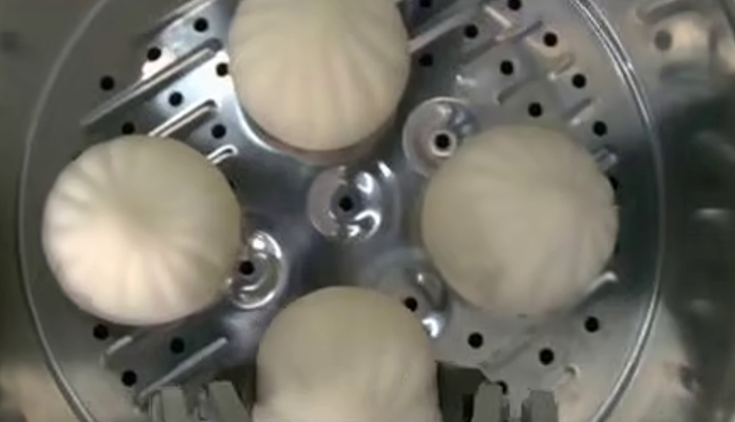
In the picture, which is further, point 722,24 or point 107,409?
point 107,409

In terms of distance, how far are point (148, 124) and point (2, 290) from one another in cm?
9.2

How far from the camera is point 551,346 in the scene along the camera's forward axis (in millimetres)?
242

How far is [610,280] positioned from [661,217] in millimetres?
34

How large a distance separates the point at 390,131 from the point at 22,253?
16.7cm

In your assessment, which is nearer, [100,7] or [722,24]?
[722,24]

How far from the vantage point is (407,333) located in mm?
231

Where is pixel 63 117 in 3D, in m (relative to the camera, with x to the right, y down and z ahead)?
(-0.135, -0.041, 0.237)

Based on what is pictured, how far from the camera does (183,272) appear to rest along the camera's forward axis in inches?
7.83

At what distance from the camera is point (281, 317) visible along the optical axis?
233 mm

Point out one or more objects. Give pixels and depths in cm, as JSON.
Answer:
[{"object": "steamer", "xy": [720, 183], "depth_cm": 21.2}]

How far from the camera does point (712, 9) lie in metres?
0.197

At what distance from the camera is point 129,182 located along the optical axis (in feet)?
0.637

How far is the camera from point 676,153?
0.792 feet

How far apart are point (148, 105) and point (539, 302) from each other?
0.185 meters

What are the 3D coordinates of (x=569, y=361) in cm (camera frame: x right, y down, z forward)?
(8.6, 6.5, 24.2)

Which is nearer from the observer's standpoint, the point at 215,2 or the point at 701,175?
the point at 701,175

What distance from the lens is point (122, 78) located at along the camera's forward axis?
24.4 centimetres
